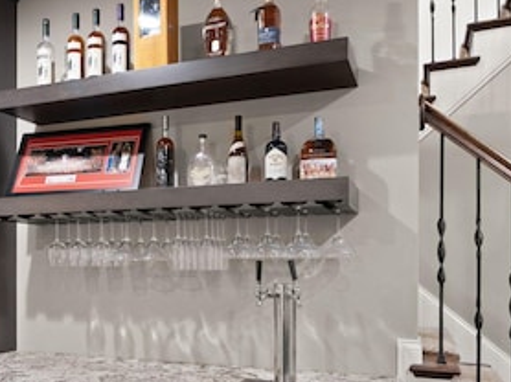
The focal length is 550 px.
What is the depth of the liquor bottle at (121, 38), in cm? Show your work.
Edge pixels: (119, 3), (119, 72)
Real span ≈ 30.2 cm
Span in the image = 72 - 3 = 69 px
Distance = focal length · real span / span in the image = 550 · 30.2 / 69 = 240.7 cm
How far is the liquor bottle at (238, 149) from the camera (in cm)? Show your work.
Edge pixels: (237, 115), (237, 183)
Real span ≈ 27.8 cm
Span in the image = 183 - 115 = 68 px
Distance = focal length · real span / span in the image = 550 · 27.8 / 68 = 224.9 cm
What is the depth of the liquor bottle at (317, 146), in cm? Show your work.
Edge pixels: (318, 116), (318, 179)
Real span ≈ 23.9 cm
Span in the image = 179 - 116 = 63 px
Distance = focal length · real span / span in the image = 550 · 23.9 / 63 = 208.7 cm
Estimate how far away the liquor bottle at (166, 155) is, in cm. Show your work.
Edge pixels: (165, 115), (165, 187)
Real span ≈ 31.1 cm
Span in the image = 187 - 115 = 72 px
Distance = focal length · real span / span in the image = 550 · 31.1 / 72 = 237.6 cm
